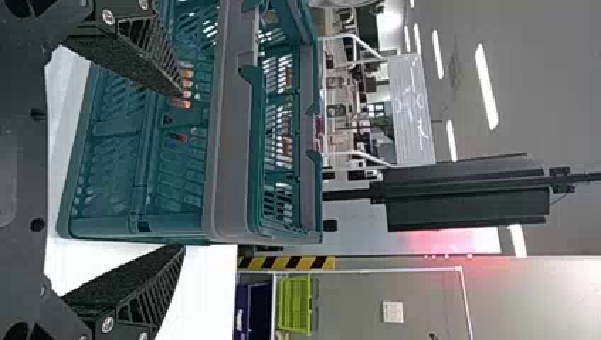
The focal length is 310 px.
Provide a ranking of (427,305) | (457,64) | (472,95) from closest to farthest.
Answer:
(427,305)
(472,95)
(457,64)

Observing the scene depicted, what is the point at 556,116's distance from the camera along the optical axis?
9.604ft

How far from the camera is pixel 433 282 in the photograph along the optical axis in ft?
6.532

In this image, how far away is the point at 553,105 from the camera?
2.968 m

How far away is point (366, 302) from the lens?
206.0 centimetres

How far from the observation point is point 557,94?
291.7cm

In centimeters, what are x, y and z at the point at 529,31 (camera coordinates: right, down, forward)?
(249.2, -152.2, 338.7)

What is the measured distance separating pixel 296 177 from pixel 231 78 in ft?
0.972

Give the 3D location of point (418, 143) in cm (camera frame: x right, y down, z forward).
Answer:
(63.3, -13.9, 171.1)

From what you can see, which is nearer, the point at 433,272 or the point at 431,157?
the point at 431,157

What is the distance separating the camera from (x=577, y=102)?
2.665 m

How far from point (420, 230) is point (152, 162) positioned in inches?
56.27

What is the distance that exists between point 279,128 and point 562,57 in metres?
3.494

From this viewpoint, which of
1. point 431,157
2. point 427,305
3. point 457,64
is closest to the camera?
point 431,157

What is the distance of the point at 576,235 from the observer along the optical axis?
2510 millimetres

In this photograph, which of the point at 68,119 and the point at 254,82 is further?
the point at 68,119

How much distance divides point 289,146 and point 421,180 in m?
1.033

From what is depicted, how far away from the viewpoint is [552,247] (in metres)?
2.779

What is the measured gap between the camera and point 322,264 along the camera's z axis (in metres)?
2.203

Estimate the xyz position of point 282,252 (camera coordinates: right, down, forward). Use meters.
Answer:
(-0.170, 0.643, 2.347)

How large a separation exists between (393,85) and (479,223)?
0.895 metres

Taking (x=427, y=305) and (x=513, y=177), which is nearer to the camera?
(x=513, y=177)

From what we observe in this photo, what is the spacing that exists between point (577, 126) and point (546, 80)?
70.2 cm
